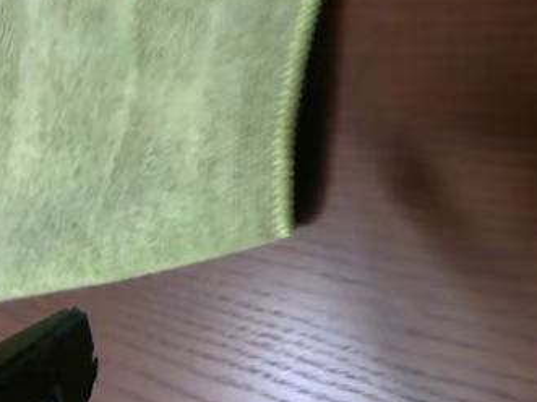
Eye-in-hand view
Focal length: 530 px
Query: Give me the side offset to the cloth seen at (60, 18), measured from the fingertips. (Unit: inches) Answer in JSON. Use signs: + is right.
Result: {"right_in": -4.0}
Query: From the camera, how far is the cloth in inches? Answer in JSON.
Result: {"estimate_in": 8.0}
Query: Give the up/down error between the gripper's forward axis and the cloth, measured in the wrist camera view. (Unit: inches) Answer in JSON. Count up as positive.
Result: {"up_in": 1.5}
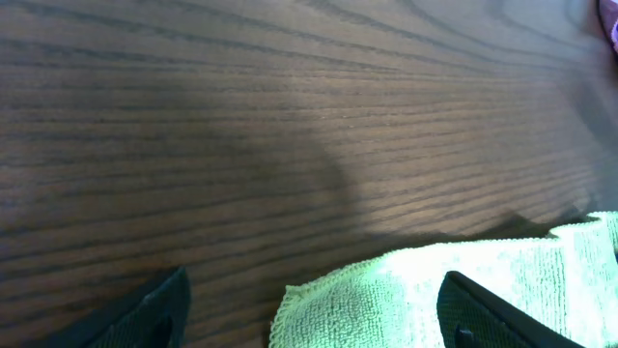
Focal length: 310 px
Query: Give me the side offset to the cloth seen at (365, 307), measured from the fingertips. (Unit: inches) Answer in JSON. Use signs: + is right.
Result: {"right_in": 0.9}
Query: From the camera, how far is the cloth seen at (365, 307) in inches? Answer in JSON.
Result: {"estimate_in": 4.8}
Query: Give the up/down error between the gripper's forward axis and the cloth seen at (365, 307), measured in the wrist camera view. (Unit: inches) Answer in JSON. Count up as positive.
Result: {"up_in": -1.1}
